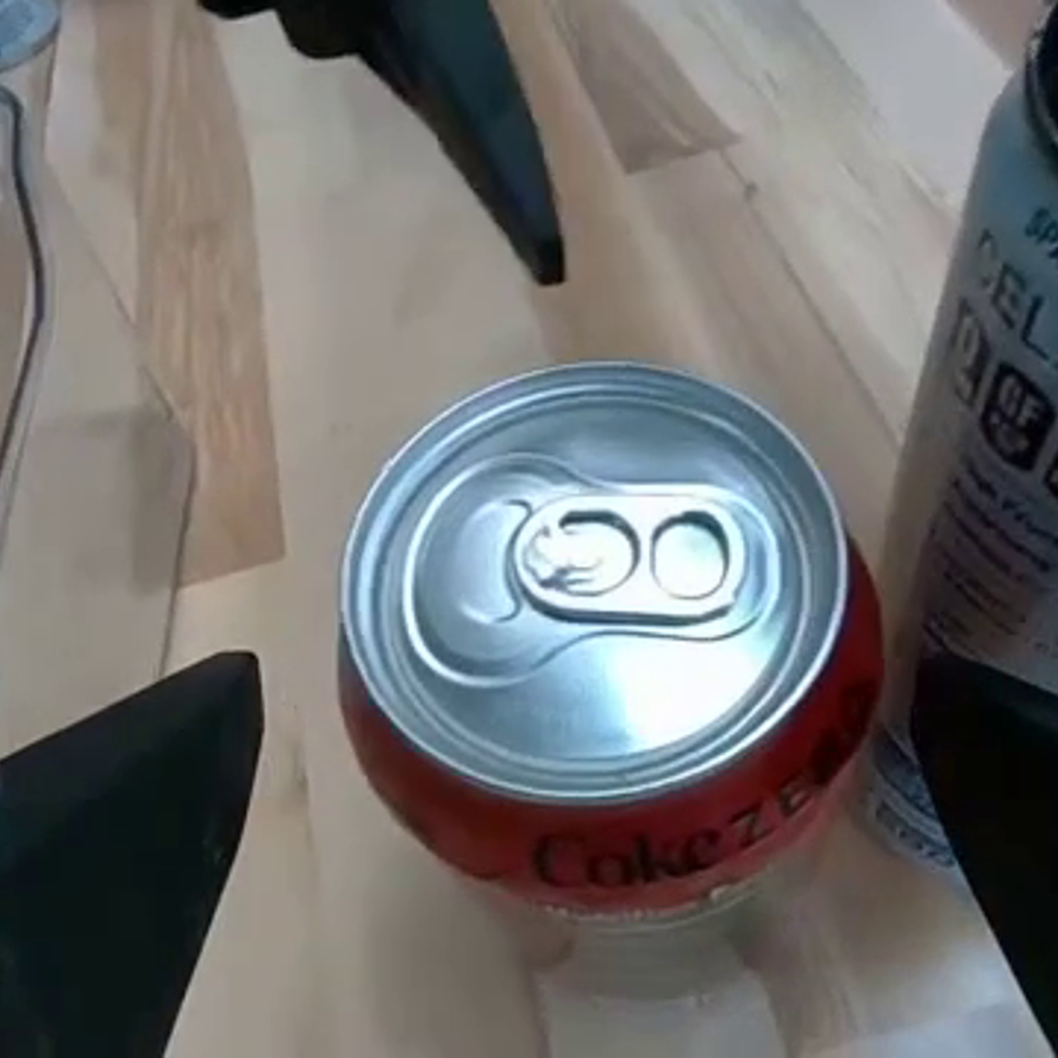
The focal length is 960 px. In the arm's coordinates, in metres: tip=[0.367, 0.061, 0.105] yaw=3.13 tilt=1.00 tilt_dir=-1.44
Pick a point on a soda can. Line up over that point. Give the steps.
Soda can: pixel (612, 636)
Going straight down, the gripper lands at: (590, 697)
Offset right in the picture ≈ 0.005 m
Offset up in the picture ≈ 0.000 m
Picture right, in the arm's axes = (cos(yaw), sin(yaw)) = (cos(3.13), sin(3.13)) = (-1.000, 0.012)
Picture up, in the arm's axes = (-sin(yaw), cos(yaw)) = (-0.012, -1.000)
Move = offset right × picture right + offset up × picture up = 0.005 × (-1.000, 0.012) + 0.000 × (-0.012, -1.000) = (-0.005, 0.000) m
New position = tip + move = (0.367, 0.061) + (-0.005, 0.000) = (0.362, 0.061) m
Length of the move = √((-0.005)² + 0.000²) = 0.005 m
Lined up before the move (within 0.02 m)? 0.005 < 0.02, so yes
